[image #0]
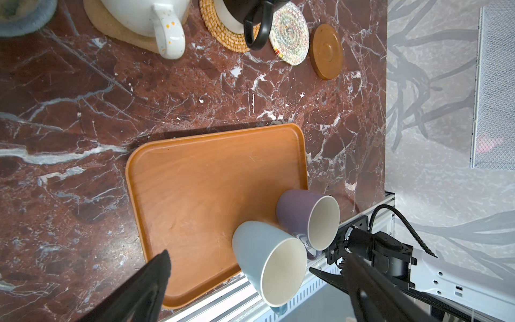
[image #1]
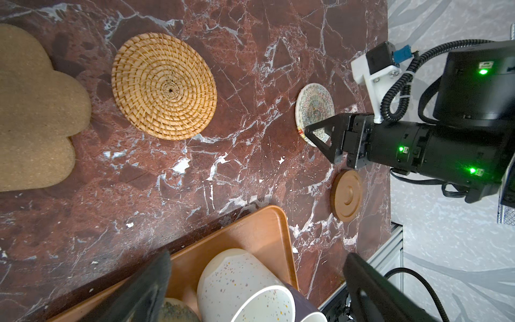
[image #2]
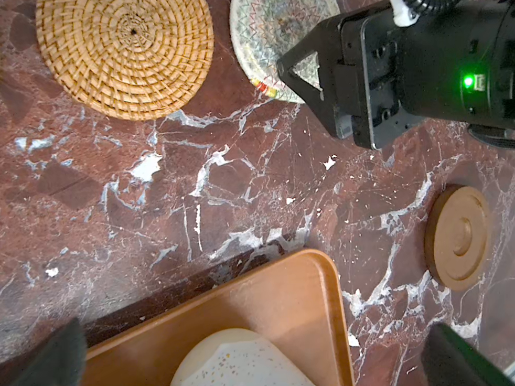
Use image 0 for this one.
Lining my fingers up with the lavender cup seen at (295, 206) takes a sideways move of 71 millimetres right.
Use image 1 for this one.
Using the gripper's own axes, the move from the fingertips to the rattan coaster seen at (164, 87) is 99 millimetres left, 66 millimetres up and 152 millimetres forward.
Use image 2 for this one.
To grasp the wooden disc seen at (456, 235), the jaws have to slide right.
